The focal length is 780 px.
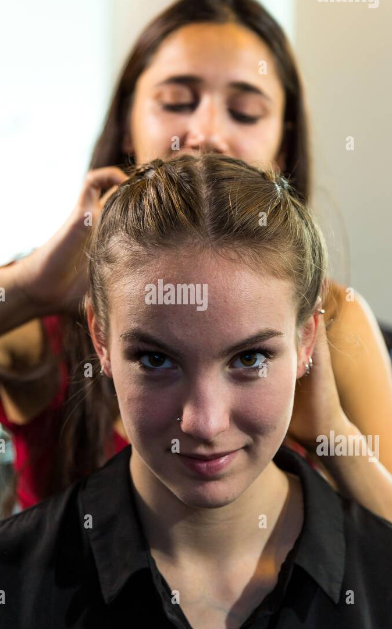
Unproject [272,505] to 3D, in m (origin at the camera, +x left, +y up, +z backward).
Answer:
(-0.07, -0.17, -0.71)

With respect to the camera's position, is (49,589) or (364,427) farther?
(364,427)

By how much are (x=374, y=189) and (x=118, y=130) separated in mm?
324

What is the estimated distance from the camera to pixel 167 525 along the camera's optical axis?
70cm

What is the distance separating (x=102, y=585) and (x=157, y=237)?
1.00 ft

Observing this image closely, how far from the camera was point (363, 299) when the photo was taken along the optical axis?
95 centimetres

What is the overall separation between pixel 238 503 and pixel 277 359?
5.6 inches

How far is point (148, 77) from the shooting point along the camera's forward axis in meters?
0.91

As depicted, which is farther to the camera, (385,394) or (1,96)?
(1,96)

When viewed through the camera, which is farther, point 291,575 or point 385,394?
point 385,394

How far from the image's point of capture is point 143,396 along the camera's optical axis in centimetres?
63

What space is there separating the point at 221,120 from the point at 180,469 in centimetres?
40

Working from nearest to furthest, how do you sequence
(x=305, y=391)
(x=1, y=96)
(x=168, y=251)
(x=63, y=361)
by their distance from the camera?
1. (x=168, y=251)
2. (x=305, y=391)
3. (x=63, y=361)
4. (x=1, y=96)

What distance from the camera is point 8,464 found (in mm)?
1075

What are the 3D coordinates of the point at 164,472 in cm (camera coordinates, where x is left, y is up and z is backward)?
(3, -13, -65)

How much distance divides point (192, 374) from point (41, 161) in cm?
63

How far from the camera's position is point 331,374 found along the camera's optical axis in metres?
0.78

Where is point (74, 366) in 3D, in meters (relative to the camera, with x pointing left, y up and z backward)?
(0.14, -0.06, -0.88)

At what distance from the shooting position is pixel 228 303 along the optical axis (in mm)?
607

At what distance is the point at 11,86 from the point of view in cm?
109

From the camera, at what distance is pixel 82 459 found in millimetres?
898

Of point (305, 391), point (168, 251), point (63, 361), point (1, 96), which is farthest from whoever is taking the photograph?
point (1, 96)

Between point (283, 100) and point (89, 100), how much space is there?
0.37 m
